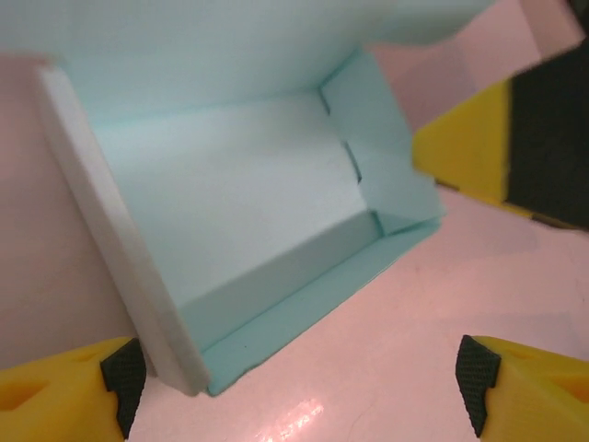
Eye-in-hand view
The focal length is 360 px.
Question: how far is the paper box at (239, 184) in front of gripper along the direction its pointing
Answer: 9.5 cm

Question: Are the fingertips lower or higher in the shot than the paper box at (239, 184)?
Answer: lower

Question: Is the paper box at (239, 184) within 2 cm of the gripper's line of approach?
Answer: nope

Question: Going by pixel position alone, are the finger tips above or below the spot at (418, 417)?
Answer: above

